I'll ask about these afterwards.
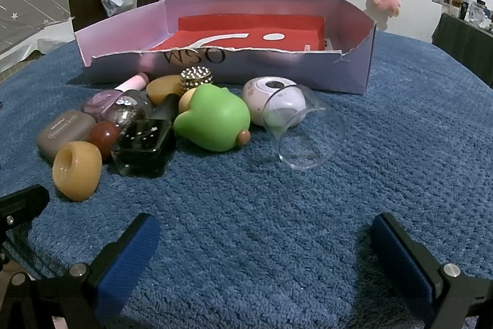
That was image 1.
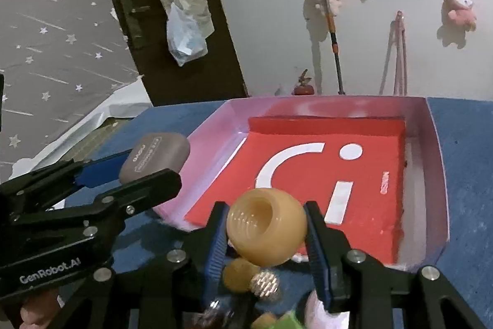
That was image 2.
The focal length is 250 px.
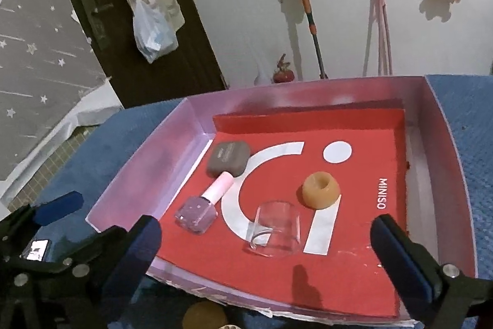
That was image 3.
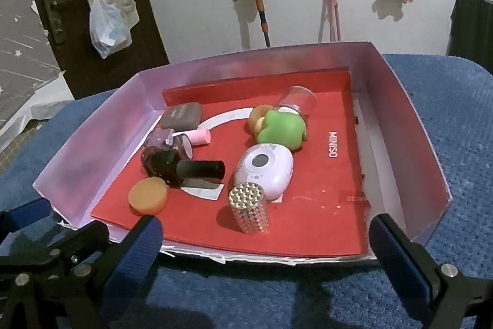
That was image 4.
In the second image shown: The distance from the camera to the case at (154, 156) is 16 cm.
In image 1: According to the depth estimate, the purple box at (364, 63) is 20 cm from the camera.
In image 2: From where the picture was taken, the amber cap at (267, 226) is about 10 cm away.
